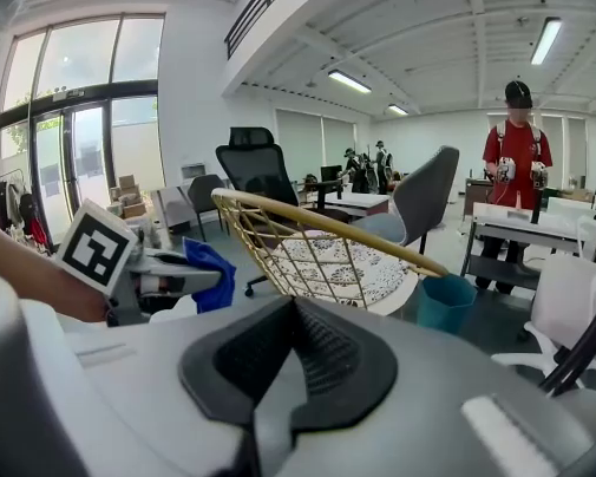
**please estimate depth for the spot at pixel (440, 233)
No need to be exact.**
2.2 metres

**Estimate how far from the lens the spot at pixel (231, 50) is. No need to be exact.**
2.0 metres

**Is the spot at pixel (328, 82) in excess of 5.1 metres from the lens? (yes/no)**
no

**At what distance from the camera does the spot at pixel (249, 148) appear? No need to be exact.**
1.1 metres

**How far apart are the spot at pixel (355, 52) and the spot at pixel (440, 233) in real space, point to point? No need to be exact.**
3.0 metres

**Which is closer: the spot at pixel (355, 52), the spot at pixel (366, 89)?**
the spot at pixel (355, 52)

